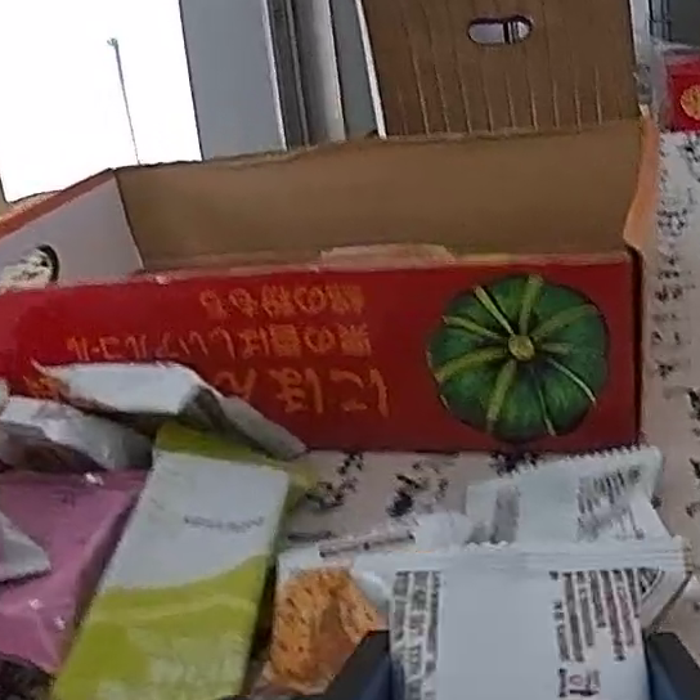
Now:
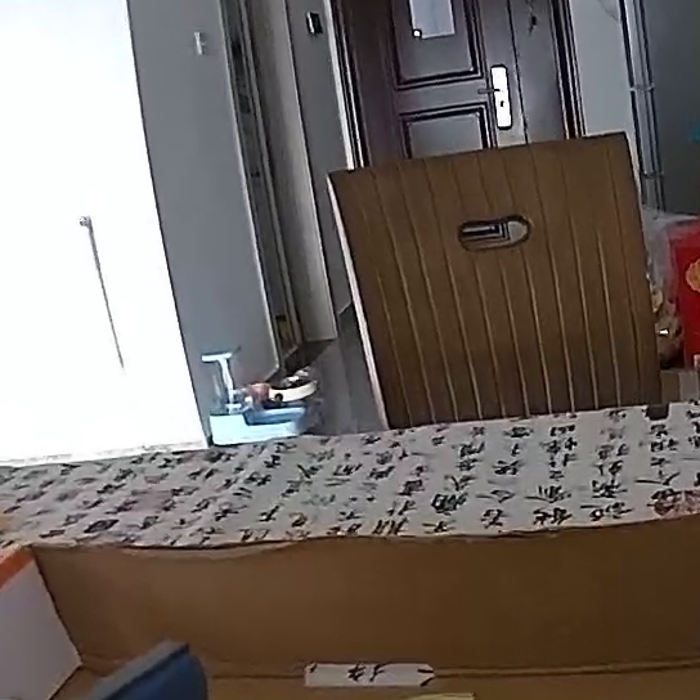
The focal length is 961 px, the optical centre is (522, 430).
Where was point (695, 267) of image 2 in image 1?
[689, 93]
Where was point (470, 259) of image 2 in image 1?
[476, 53]
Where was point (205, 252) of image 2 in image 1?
[225, 75]
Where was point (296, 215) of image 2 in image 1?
[315, 52]
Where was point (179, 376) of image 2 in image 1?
hidden
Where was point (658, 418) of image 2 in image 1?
hidden
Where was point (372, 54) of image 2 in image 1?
out of view
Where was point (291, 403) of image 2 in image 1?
hidden
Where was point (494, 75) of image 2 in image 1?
out of view
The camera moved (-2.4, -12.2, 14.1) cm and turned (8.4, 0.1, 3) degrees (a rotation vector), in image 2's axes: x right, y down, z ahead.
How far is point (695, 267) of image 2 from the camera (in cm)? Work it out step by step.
In image 1: (689, 93)
Lens distortion: too large to triangulate
Depth by eye ~ 193.4 cm
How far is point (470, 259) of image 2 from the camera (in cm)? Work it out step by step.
In image 1: (476, 53)
Lens distortion: too large to triangulate
Depth by eye ~ 121.4 cm
